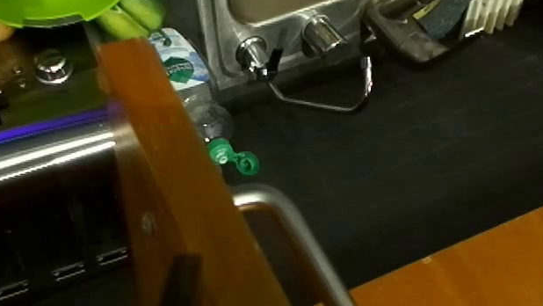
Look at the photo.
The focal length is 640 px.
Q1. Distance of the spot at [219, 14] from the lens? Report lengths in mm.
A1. 893 millimetres

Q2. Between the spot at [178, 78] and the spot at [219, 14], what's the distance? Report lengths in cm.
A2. 15.6 centimetres

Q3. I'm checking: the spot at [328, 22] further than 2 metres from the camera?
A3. no

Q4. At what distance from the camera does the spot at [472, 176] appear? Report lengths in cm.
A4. 97.0 centimetres

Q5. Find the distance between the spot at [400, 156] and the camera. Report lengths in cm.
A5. 99.1 centimetres

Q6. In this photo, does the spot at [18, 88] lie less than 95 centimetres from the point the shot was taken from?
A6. yes

